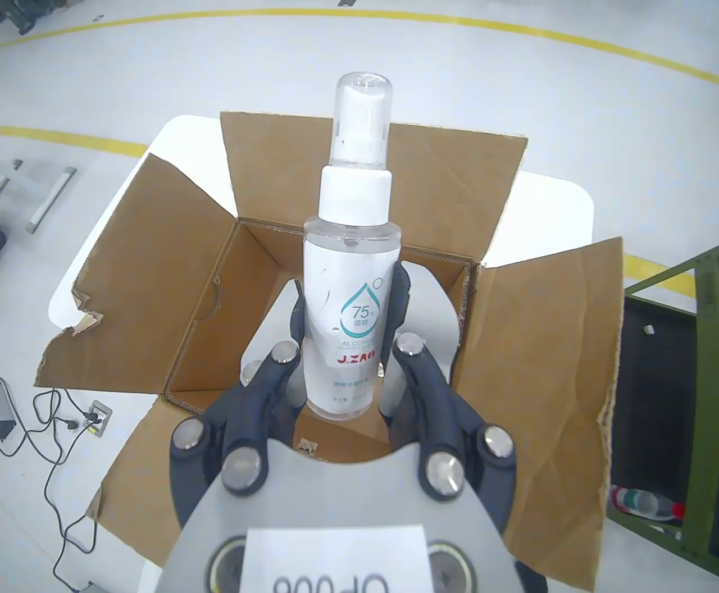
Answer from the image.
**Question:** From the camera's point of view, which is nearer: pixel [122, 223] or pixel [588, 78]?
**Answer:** Pixel [122, 223] is closer.

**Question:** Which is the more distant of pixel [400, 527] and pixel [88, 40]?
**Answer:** Pixel [88, 40] sits farther back.

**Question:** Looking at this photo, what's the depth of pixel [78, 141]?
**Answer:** Close to 1581 millimeters.

